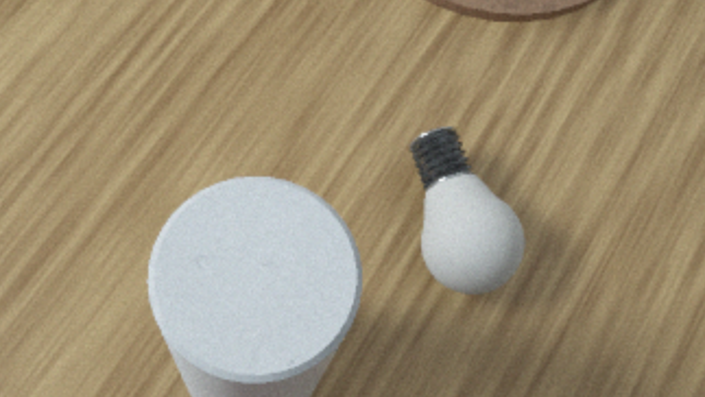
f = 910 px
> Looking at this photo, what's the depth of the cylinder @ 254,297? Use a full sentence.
The z-distance from the camera to the cylinder @ 254,297 is 12.1 centimeters.
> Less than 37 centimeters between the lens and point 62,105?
yep
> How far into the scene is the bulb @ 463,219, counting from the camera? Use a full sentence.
The bulb @ 463,219 sits 18.9 centimeters from the camera.
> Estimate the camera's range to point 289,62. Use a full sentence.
The distance from the camera to point 289,62 is 22.0 centimeters.
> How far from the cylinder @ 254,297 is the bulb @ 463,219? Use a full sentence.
Measured point to point, the bulb @ 463,219 and the cylinder @ 254,297 are 7.7 centimeters apart.
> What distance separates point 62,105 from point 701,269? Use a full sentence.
As the crow flies, point 62,105 to point 701,269 is 15.4 centimeters.
